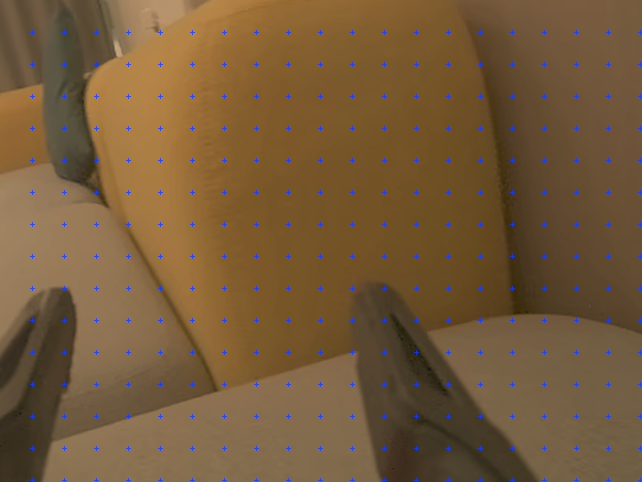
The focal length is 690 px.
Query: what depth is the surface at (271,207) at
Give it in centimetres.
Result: Approximately 61.5 centimetres.
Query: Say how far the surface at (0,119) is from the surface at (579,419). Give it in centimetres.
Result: Roughly 273.6 centimetres.
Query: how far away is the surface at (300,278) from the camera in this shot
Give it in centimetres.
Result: Around 63.5 centimetres.
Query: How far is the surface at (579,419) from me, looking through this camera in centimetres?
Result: It's 41.6 centimetres away.
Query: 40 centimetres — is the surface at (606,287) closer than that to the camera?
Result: no
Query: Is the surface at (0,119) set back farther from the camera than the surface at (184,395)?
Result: yes
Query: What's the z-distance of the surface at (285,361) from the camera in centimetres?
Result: 65.3 centimetres.
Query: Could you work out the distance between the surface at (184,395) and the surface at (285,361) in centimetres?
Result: Approximately 12.5 centimetres.
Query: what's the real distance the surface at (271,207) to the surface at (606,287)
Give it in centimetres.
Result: I'd say 30.0 centimetres.
